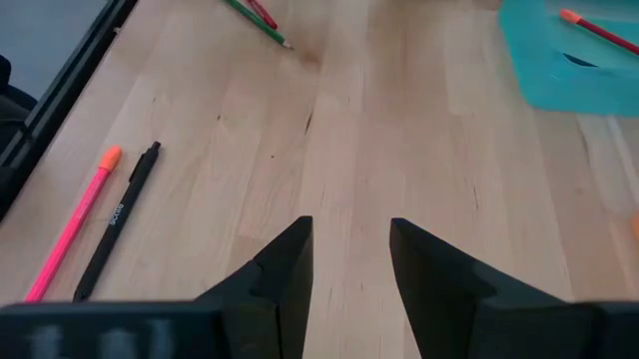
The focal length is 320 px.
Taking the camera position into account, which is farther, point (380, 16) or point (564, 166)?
point (380, 16)

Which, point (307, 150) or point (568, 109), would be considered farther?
point (568, 109)

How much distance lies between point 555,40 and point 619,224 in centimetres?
18.5

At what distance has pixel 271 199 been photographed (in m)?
0.285

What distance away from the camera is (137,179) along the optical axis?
279mm

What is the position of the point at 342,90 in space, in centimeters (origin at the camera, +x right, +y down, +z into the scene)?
(2.6, -9.5, 34.8)

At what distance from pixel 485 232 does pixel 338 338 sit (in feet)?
0.514

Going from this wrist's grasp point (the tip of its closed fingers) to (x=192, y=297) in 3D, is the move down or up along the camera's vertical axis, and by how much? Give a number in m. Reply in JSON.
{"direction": "down", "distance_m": 0.071}

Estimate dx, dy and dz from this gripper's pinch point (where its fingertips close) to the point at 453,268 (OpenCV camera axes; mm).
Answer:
(19, 1, -39)

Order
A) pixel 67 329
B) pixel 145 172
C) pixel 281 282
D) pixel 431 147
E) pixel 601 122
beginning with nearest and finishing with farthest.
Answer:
pixel 67 329
pixel 281 282
pixel 145 172
pixel 431 147
pixel 601 122

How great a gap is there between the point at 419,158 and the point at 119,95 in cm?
30.8

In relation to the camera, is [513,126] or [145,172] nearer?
[145,172]

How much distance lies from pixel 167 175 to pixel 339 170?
0.156m

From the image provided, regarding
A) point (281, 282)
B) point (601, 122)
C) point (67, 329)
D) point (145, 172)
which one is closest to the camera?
point (67, 329)

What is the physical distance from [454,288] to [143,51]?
1.312ft

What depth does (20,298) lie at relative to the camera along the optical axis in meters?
0.237

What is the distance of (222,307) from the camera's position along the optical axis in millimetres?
40

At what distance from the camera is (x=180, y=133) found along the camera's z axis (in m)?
0.310

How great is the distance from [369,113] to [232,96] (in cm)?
14.3

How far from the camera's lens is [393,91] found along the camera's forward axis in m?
0.353

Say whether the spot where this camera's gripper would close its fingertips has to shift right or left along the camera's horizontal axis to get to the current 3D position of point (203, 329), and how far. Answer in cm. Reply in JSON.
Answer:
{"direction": "left", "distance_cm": 2.3}

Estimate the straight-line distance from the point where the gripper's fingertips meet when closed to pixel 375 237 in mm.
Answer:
174

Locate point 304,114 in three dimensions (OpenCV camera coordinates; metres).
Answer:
(-0.015, -0.066, 0.330)

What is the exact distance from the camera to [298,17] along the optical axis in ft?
1.302

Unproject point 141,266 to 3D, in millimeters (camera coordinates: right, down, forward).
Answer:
(-139, 69, 252)

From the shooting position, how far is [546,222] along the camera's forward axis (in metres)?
0.293

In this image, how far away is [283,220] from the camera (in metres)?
0.277
